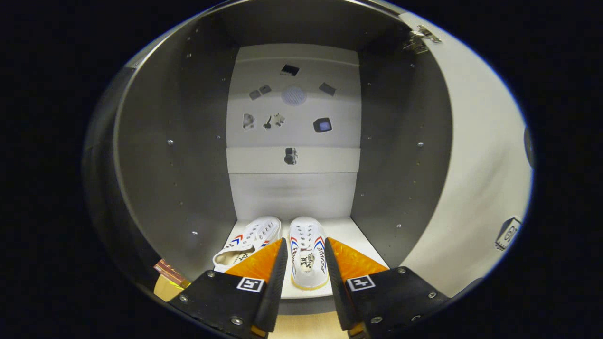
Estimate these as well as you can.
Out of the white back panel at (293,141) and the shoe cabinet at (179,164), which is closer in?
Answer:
shoe cabinet
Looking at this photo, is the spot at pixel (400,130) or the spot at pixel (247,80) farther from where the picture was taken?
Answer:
spot at pixel (247,80)
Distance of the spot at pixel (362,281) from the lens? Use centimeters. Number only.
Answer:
5.8
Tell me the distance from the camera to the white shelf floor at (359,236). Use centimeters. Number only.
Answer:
34.7
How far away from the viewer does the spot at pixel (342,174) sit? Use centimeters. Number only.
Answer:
41.7
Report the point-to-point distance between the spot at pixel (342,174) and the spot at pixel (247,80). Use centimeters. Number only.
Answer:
39.7
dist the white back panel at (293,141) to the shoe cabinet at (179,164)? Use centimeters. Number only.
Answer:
27.2
